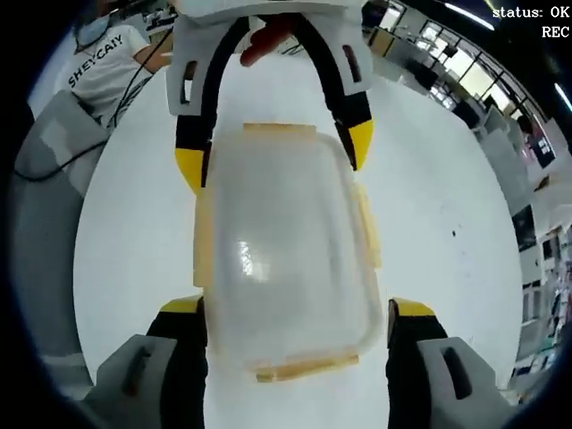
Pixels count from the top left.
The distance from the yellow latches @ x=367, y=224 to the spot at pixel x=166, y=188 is 23.7 cm.
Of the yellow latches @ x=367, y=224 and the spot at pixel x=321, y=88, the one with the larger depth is the spot at pixel x=321, y=88.
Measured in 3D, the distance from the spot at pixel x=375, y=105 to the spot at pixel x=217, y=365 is 49.3 cm.
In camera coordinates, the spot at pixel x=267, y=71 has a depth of 30.8 cm.
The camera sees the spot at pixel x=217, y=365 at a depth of 12.6 cm.
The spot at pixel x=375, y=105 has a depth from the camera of 32.6 cm.
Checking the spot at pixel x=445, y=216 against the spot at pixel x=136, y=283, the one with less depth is the spot at pixel x=136, y=283.
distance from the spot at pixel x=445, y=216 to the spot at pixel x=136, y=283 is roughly 44.1 cm
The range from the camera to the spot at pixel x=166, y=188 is 18.2 cm.
